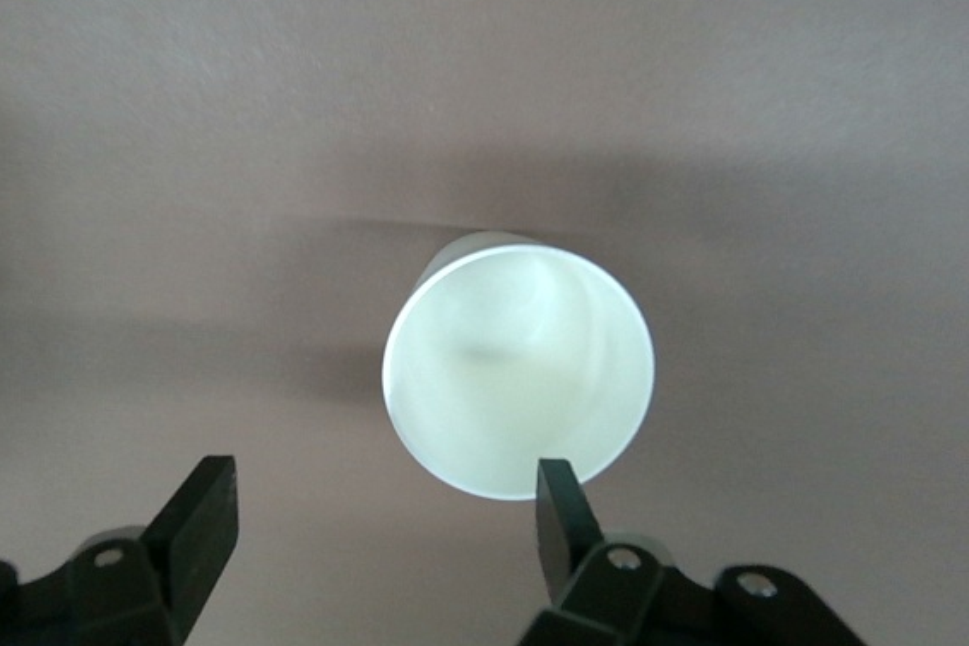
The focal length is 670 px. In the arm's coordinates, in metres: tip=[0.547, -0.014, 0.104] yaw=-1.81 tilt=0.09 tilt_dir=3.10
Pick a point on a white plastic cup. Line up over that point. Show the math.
White plastic cup: pixel (517, 358)
Where the gripper would land: (396, 362)
Gap right in the image: about 0.049 m
Gap up in the image: about 0.004 m
Image right, in the arm's axes = (cos(yaw), sin(yaw)) = (cos(-1.81), sin(-1.81)) = (-0.237, -0.972)
Image up, in the arm's axes = (-sin(yaw), cos(yaw)) = (0.972, -0.237)
Move = gap right * image right + gap up * image up = 0.049 * (-0.237, -0.972) + 0.004 * (0.972, -0.237) = (-0.008, -0.049) m
Target = tip + move = (0.547, -0.014) + (-0.008, -0.049) = (0.539, -0.063) m
Distance to move = sqrt((-0.008)^2 + (-0.049)^2) = 0.050 m
Lined up already (within 0.02 m)? 0.050 >= 0.02, so no
